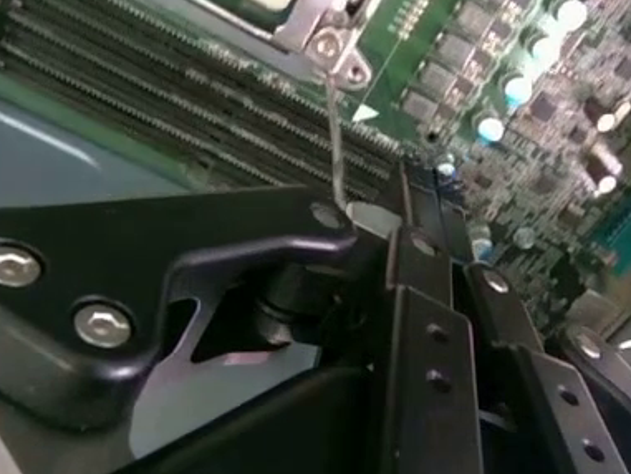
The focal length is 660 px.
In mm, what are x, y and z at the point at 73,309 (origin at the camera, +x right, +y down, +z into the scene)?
(-26, 8, 74)

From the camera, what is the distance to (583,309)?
0.216 m

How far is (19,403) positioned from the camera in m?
0.072

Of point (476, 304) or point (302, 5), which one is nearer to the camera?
point (476, 304)

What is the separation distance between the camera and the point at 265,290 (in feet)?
0.354

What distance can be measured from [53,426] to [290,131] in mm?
155

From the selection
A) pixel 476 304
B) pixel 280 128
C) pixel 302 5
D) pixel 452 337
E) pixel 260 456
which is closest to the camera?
pixel 260 456

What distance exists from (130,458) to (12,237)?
2.9cm

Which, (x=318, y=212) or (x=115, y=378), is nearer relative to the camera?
(x=115, y=378)

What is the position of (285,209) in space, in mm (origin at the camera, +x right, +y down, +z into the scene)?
(-5, -4, 109)

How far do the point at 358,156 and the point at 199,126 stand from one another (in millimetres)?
52

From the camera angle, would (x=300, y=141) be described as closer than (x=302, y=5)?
No

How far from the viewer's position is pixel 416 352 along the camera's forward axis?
84 mm

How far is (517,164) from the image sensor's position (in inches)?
8.57

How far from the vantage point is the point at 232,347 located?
106 millimetres

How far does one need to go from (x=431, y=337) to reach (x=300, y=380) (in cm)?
1.9

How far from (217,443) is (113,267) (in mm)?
26

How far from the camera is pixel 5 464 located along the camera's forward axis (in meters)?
0.069

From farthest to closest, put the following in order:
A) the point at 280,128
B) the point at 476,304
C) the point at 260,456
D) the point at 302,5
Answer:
1. the point at 280,128
2. the point at 302,5
3. the point at 476,304
4. the point at 260,456

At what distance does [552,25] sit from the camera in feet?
0.631

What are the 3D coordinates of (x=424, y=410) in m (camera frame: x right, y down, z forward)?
(0.013, 0.020, 0.075)

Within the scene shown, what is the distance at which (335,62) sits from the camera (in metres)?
0.200

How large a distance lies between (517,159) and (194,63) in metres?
0.109
